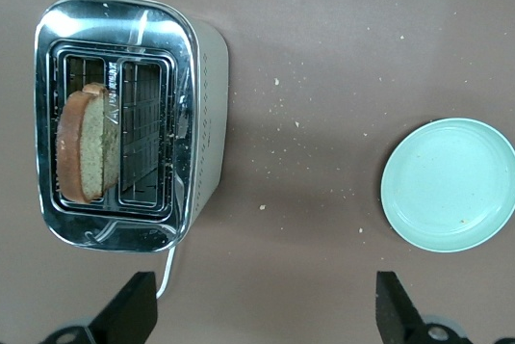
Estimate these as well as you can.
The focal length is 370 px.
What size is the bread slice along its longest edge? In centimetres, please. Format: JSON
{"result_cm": 10.5}
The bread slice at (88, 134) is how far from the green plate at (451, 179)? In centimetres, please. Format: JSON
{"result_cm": 46.8}
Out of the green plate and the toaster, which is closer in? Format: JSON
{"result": "toaster"}
